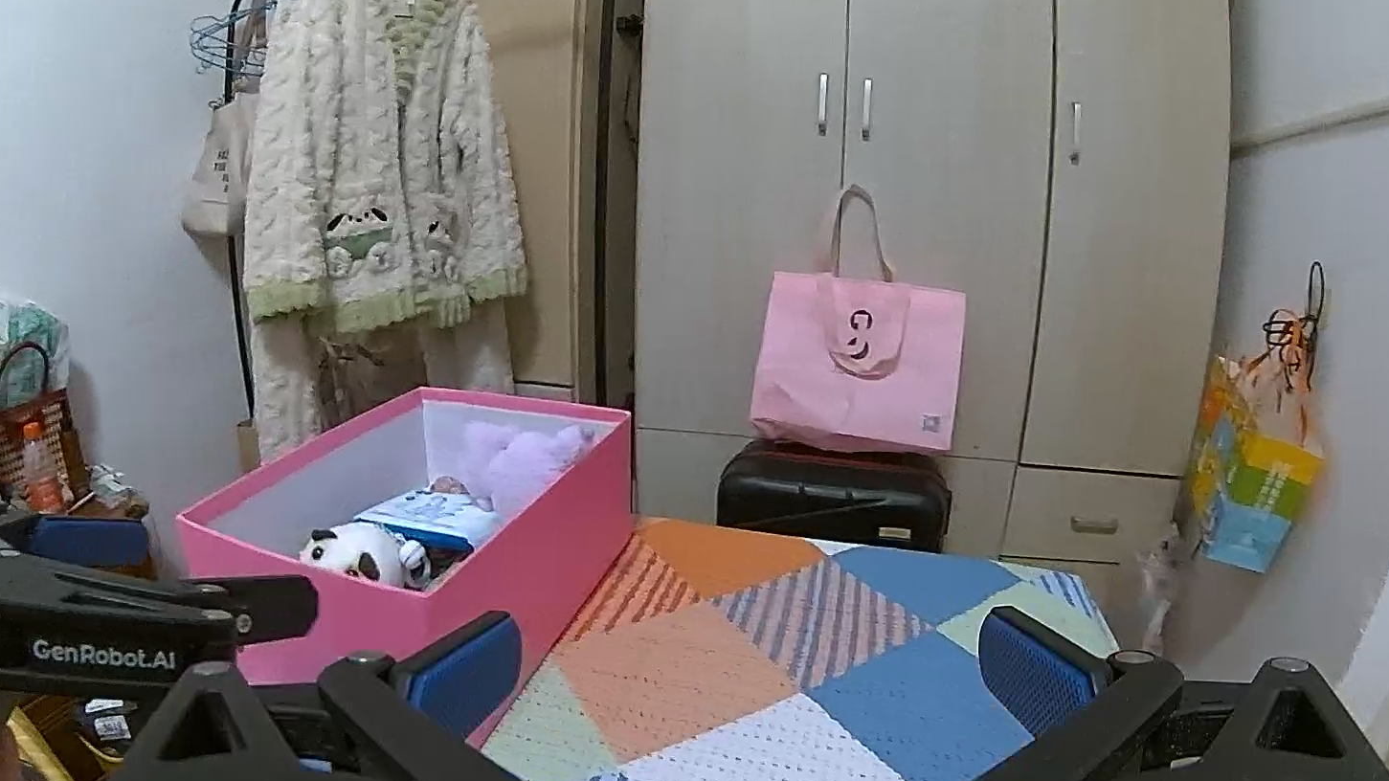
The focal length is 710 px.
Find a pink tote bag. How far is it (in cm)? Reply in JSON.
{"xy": [857, 368], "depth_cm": 108.8}
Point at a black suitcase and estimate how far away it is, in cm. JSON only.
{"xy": [783, 488], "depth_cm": 107.3}
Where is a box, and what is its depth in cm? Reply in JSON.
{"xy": [544, 562], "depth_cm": 41.0}
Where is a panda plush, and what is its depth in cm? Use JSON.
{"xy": [357, 549], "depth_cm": 40.0}
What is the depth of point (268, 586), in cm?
16.2
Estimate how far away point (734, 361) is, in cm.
124.1
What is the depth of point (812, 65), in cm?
105.1
